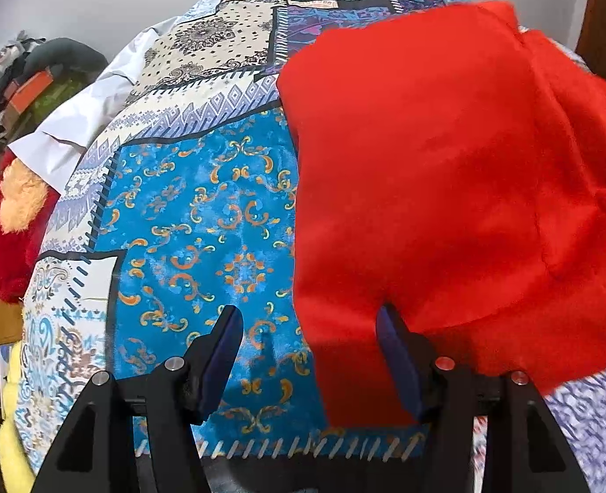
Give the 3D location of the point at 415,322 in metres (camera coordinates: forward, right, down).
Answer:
(0.110, 0.050, 0.034)

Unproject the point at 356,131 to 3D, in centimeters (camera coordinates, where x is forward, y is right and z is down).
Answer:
(11.9, 2.5, -5.5)

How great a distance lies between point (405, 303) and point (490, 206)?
57 millimetres

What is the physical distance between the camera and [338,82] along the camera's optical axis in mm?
128

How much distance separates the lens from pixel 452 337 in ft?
0.33

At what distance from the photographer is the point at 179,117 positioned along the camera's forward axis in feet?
0.74

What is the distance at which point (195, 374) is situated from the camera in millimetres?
71

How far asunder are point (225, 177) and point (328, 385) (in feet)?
0.55

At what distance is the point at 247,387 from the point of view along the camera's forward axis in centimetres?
15.6

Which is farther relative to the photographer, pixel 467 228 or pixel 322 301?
pixel 322 301

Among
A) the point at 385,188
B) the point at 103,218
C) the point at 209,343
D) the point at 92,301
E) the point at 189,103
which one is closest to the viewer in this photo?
the point at 209,343

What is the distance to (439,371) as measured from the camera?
0.07 m

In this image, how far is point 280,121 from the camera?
196 mm

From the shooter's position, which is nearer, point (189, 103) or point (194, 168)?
point (194, 168)

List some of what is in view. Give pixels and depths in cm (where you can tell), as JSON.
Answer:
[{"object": "white cloth", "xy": [80, 122]}, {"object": "patterned patchwork bedspread", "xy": [203, 231], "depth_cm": 19.0}, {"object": "large red garment", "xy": [441, 179], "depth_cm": 9.9}]

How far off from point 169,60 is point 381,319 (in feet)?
1.40

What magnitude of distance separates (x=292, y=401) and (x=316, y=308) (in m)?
0.07

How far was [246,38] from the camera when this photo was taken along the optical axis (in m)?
0.29
